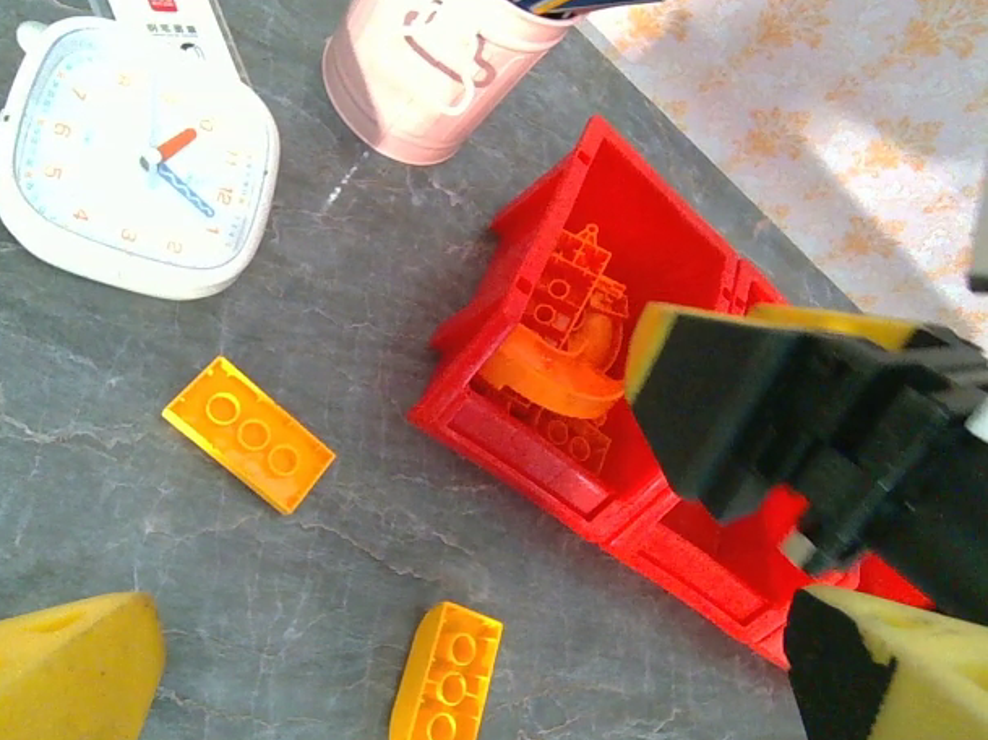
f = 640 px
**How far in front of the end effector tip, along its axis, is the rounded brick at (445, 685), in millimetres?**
115 millimetres or so.

